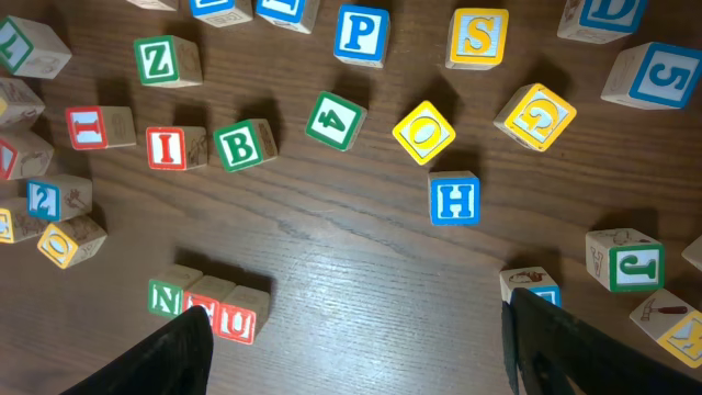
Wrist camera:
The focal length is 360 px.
Q1. Estimate how much forward motion is left before the fingertips draw even with the block located at <364, 21>. Round it.
A1. Approximately 0.16 m.

Q2. Estimate how much forward motion is left before the fingertips draw even with the yellow cube located at <534, 116>. Round it.
A2. Approximately 0.14 m.

Q3. Find the left/right offset of the block located at <364, 21> relative to the tips of the gripper. Round it.
A3. Roughly 0.01 m to the right for the block located at <364, 21>.

Q4. side-to-side offset of the yellow cube located at <534, 116> from fingertips
Round it.
A4. Should be 0.11 m to the right.

